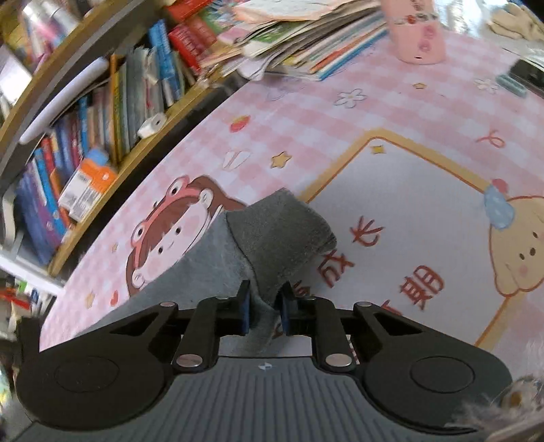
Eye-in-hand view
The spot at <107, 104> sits 17 in from the camera.
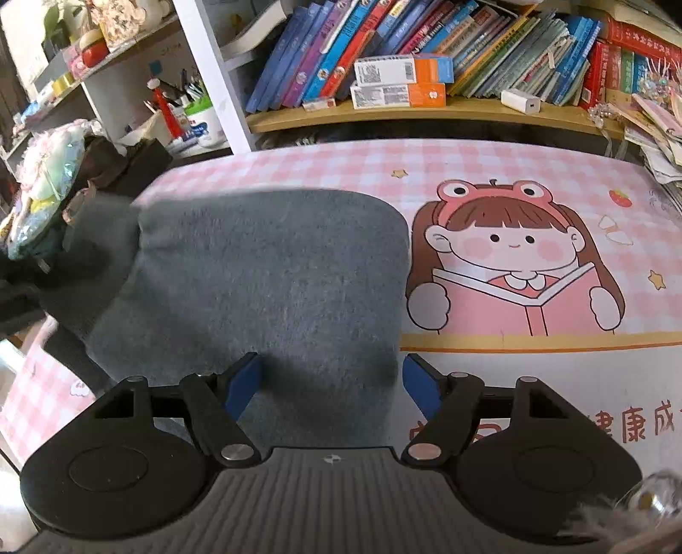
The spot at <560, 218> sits 11 in from the camera.
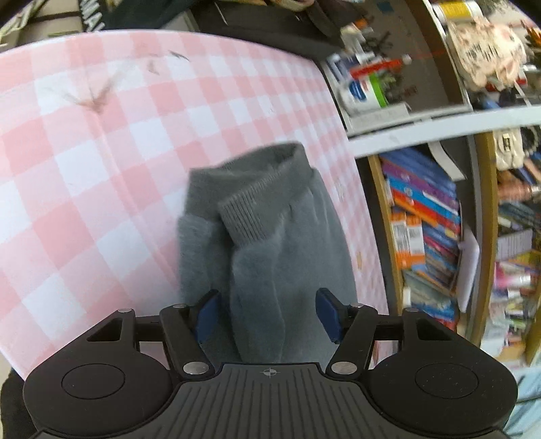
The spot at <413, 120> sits 18 in from the camera.
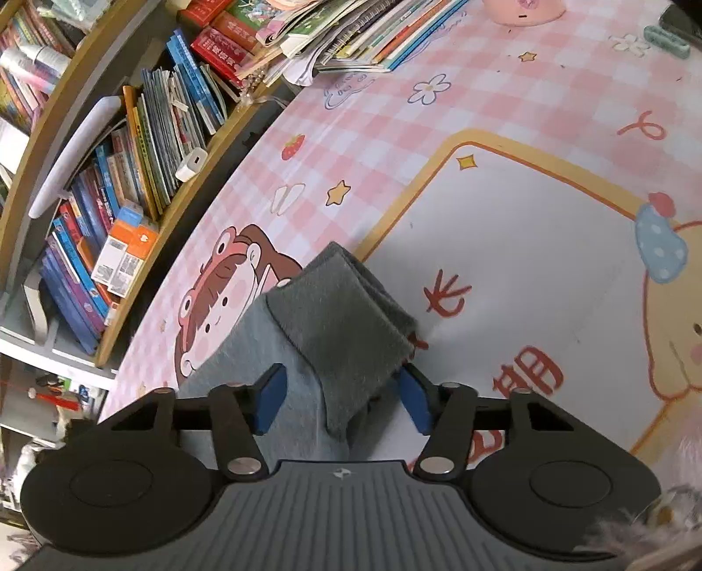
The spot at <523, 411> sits 3 in from the camera.
